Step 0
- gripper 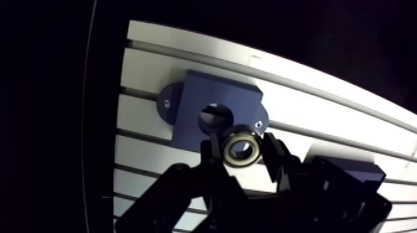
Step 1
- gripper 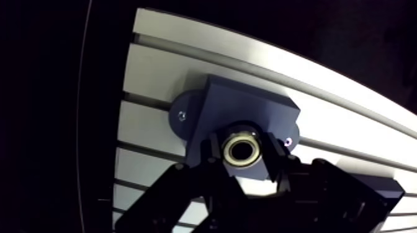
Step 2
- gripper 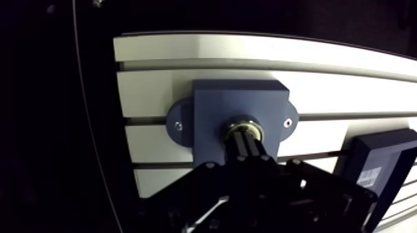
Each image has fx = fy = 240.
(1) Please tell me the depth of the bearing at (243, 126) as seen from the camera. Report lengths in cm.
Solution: 17.8cm
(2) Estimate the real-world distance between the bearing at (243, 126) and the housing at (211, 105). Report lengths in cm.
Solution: 2.9cm
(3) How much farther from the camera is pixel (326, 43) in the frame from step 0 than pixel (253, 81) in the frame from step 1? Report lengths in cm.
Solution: 3.3cm
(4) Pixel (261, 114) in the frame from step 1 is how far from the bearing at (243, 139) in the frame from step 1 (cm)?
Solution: 2.4cm
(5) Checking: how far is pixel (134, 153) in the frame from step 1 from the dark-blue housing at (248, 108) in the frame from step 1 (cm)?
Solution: 11.7cm
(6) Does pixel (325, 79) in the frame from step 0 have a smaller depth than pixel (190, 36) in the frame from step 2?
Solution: no
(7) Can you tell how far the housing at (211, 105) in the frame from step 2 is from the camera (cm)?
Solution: 17.6cm
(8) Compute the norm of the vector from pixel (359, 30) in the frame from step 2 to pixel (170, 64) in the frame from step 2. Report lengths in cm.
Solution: 18.3cm
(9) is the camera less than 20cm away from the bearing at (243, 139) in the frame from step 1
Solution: yes
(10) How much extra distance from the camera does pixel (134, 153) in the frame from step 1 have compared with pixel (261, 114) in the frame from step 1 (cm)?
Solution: 4.7cm
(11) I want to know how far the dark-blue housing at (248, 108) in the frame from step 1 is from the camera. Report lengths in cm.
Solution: 17.2cm
